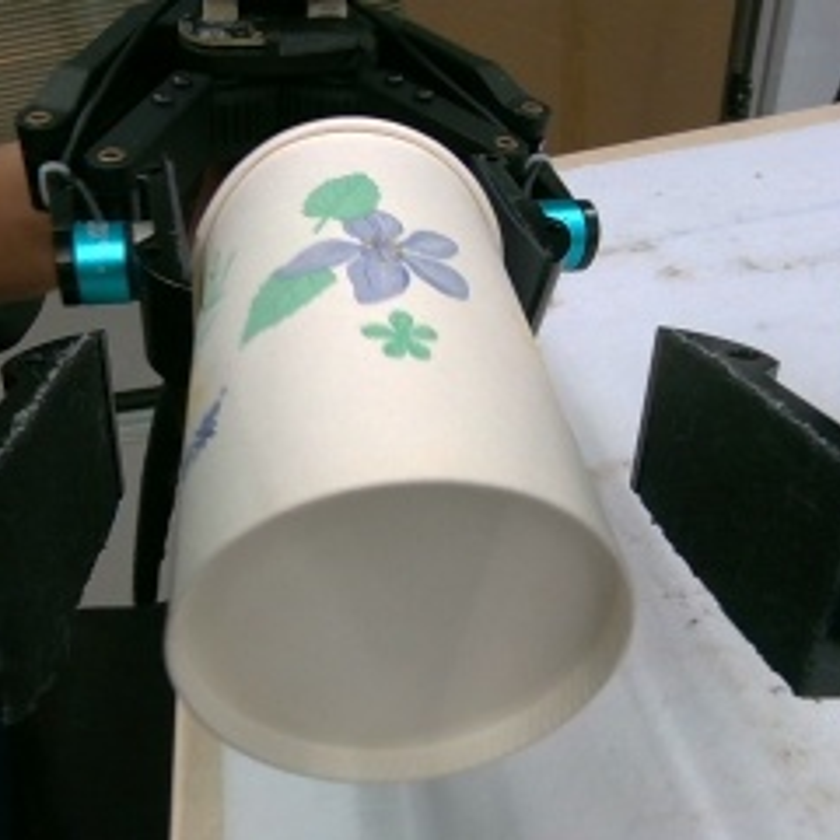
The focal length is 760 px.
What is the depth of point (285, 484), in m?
0.076
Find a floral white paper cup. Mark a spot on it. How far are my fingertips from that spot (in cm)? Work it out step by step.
Where the fingertips would meet: at (378, 463), depth ≈ 11.2 cm
Floral white paper cup: at (404, 607), depth ≈ 8.0 cm
Forward = object depth - fingertip depth = 8.0 - 11.2 = -3.2 cm
Right of the fingertips ≈ 0.0 cm
Down from the fingertips ≈ 1.3 cm
Distance = sqrt(forward^2 + right^2 + down^2) = sqrt((-3.2)^2 + 0.0^2 + 1.3^2) = 3.5 cm
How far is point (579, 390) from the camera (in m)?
0.328
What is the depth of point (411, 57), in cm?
18.7
